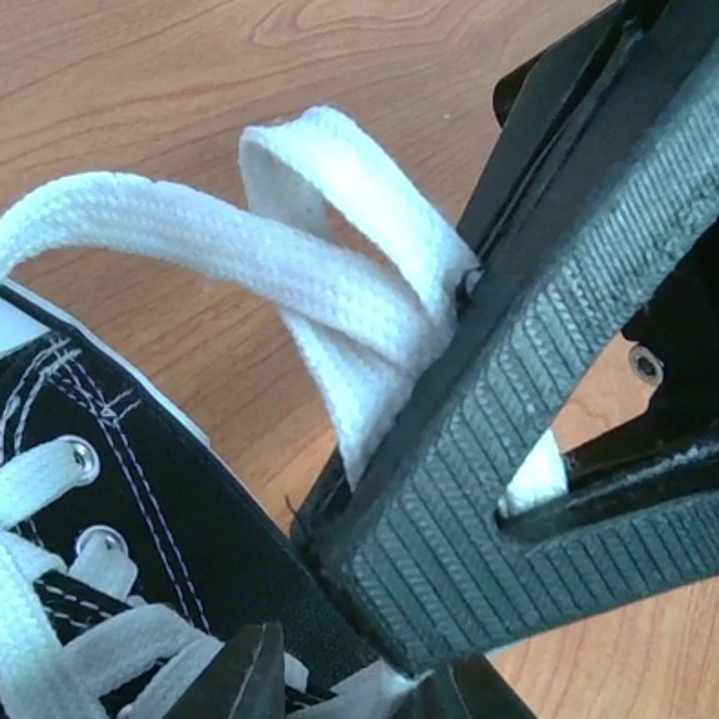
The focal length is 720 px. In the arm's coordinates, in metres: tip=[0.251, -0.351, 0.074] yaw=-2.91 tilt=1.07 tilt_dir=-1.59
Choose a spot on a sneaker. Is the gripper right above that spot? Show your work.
Sneaker: at (19, 553)
Spot straight below the gripper: (352, 672)
Error right in the image ~ -0.045 m
Error up in the image ~ 0.015 m
Image right, in the arm's axes = (cos(yaw), sin(yaw)) = (cos(-2.91), sin(-2.91)) = (-0.973, -0.230)
Image up, in the arm's axes = (-sin(yaw), cos(yaw)) = (0.230, -0.973)
Move = error right * image right + error up * image up = -0.045 * (-0.973, -0.230) + 0.015 * (0.230, -0.973) = (0.047, -0.004) m
New position = tip + move = (0.251, -0.351) + (0.047, -0.004) = (0.298, -0.355) m
Length of the move = sqrt(0.047**2 + (-0.004)**2) = 0.047 m
Lined up (within 0.02 m)? 0.047 >= 0.02, so no
